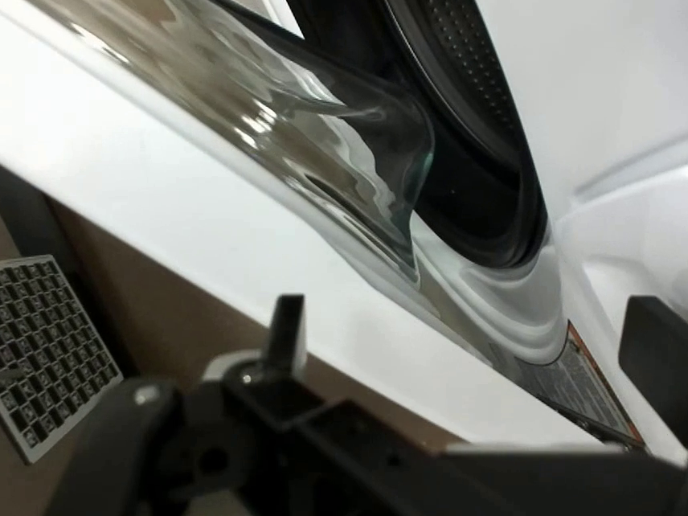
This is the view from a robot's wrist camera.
Q1. which is deeper the point at (124, 491) or the point at (654, 172)
A1. The point at (654, 172).

Q2. Could you estimate how far the point at (535, 423) is from the camera?
A2. 241 millimeters.

Q3. Which is farther from the spot the photo was taken from, the point at (32, 71) or the point at (317, 407)?
A3. The point at (32, 71).

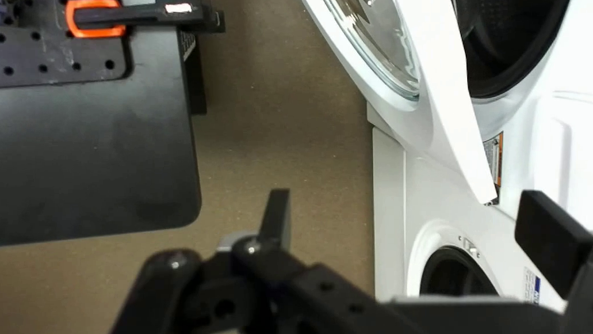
Q4. which is deeper the point at (118, 102) or the point at (363, 182)
A4. The point at (363, 182).

Q5. Could you estimate how far the point at (360, 214) is from the camera?
A5. 1232 millimeters.

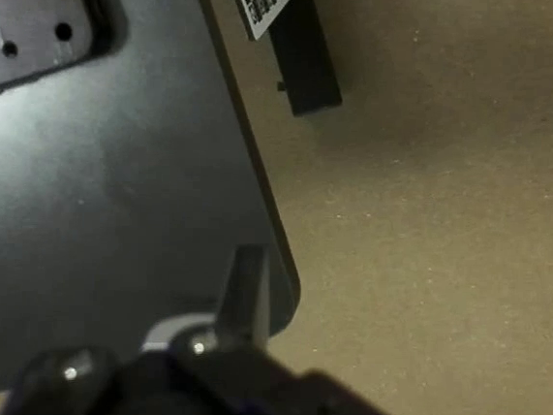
Q6. which is deeper the point at (224, 253) or the point at (496, 232)
A6. The point at (496, 232).

Q7. Could you estimate how far the point at (5, 17) is from the camera?
A7. 297 millimeters.

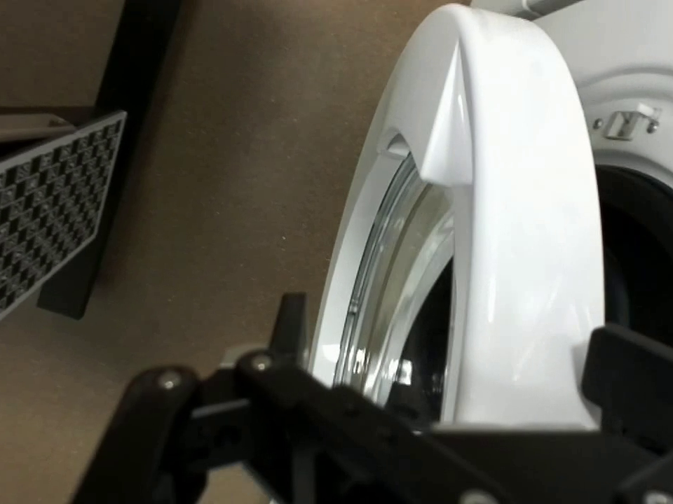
Q8. which is deeper the point at (29, 164) or the point at (100, 468)
A8. The point at (29, 164).

Q9. Could you estimate how far the point at (580, 460) is from the camera?
A9. 89 millimeters.

